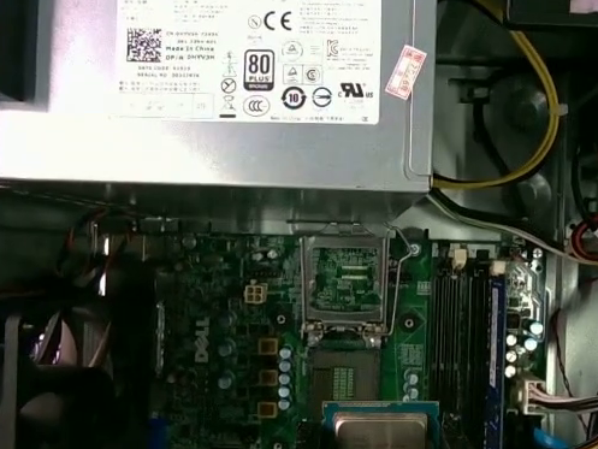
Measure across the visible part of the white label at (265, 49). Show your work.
True size ≈ 7.7 cm
Opposite edges: (117, 47), (380, 52)
Size in the image = √((380 - 117)² + (52 - 47)²) = 263 px
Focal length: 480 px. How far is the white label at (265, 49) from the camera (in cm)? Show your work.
Distance = focal length × true size / size in the image = 480 × 7.7 / 263 = 14.1 cm
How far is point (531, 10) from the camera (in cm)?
14.3
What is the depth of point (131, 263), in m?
0.248
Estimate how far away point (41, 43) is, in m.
0.138
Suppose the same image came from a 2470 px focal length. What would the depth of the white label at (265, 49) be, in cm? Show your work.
Distance = focal length × true size / size in the image = 2470 × 7.7 / 263 = 72.3 cm
